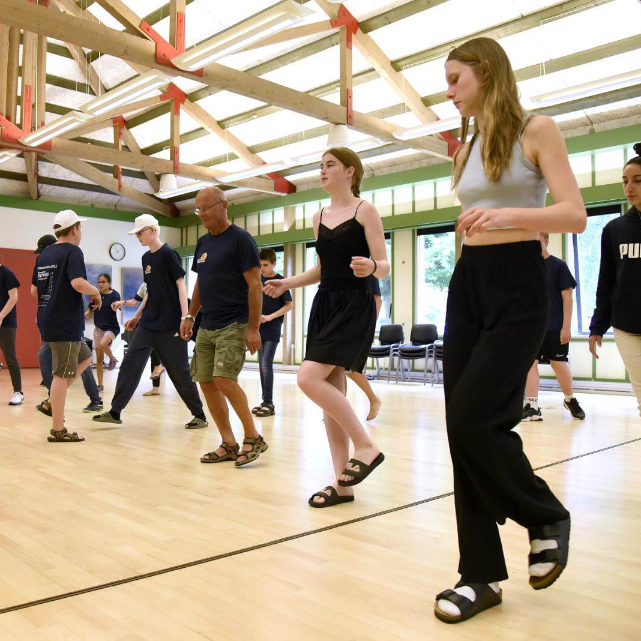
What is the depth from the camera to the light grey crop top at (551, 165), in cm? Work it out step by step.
Opposite edges: (457, 220), (586, 220)
Physical span across the line of sight ≈ 30.0 cm
Apparent span = 586 − 457 = 129 px
Focal length ≈ 660 px
Depth = focal length × physical span ÷ apparent span = 660 × 30.0 ÷ 129 = 153.5 cm
